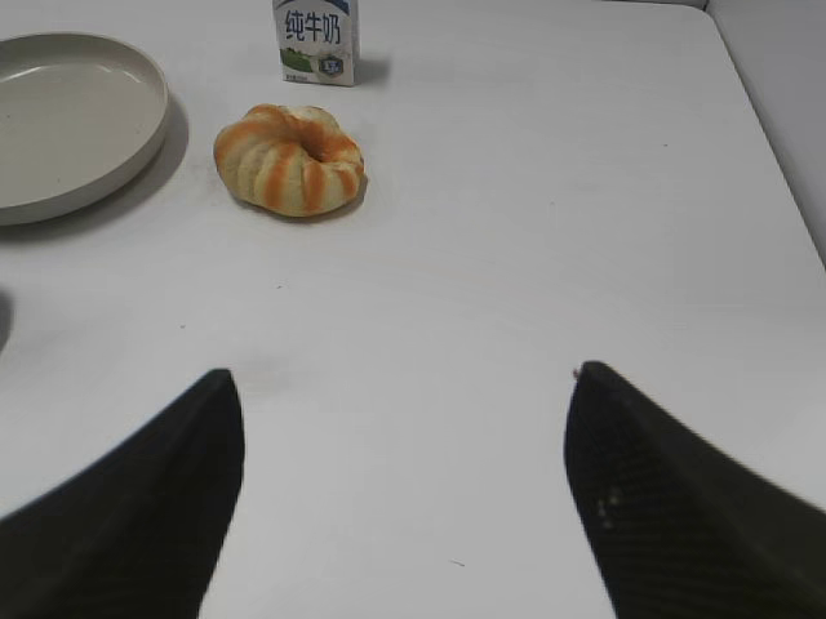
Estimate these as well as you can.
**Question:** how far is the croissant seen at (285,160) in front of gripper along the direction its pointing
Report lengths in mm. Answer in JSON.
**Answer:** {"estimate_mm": 305}

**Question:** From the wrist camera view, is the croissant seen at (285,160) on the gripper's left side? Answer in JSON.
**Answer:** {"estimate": true}

